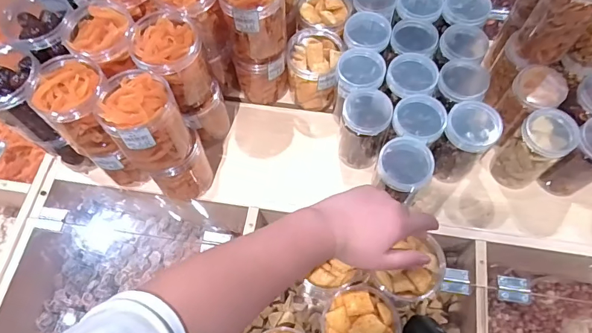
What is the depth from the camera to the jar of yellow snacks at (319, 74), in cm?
65.5
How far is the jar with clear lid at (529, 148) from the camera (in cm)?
57.4
